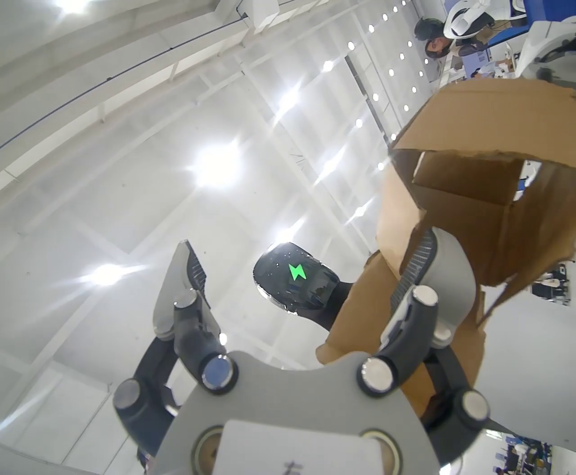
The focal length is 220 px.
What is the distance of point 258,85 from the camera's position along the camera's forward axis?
13.118 ft

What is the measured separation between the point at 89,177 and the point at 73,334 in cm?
225.3

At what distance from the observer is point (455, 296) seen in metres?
0.081

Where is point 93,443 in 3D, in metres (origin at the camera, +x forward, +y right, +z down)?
(2.824, -3.202, 3.357)

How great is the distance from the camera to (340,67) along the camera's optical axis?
4.977 meters

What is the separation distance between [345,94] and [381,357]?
19.957 ft

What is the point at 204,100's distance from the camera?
347.6 centimetres

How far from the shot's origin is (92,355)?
287.6cm

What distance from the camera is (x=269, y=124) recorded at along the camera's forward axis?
13.478 feet

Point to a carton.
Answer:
(477, 217)

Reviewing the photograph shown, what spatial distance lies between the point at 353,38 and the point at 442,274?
703.7cm

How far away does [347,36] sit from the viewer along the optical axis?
16.555 feet

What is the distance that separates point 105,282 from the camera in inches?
115.53

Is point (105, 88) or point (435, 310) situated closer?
point (435, 310)

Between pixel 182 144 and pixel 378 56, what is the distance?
551.0cm

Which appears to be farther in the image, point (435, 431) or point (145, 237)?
point (145, 237)

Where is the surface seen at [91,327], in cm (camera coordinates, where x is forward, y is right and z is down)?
(287.2, -300.0, 144.3)

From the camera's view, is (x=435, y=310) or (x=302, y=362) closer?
(x=435, y=310)
